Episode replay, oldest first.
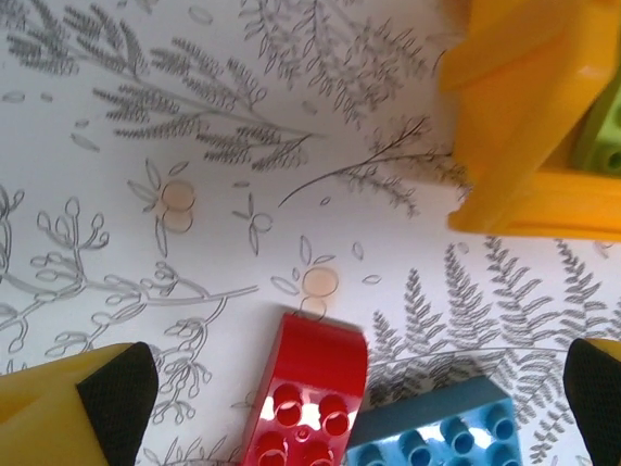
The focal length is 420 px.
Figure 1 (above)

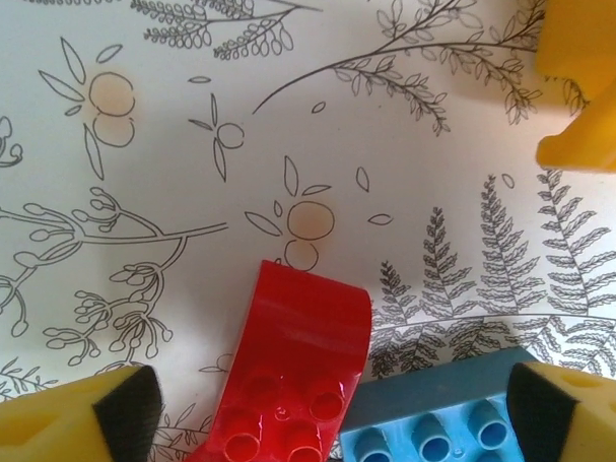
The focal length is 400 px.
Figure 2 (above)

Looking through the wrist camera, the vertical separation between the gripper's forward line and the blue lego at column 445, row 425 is 0.022 m down.
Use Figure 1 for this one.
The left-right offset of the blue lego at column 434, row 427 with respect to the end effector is 0.028 m to the right.
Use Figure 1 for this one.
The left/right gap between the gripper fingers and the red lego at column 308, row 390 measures 0.016 m to the left.
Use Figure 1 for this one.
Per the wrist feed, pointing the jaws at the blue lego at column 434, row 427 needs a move down.
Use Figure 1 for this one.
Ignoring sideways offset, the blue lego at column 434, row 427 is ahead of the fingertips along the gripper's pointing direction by 0.030 m.
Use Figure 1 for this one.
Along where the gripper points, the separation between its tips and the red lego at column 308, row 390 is 0.028 m.
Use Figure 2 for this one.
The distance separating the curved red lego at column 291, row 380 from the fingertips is 0.011 m.
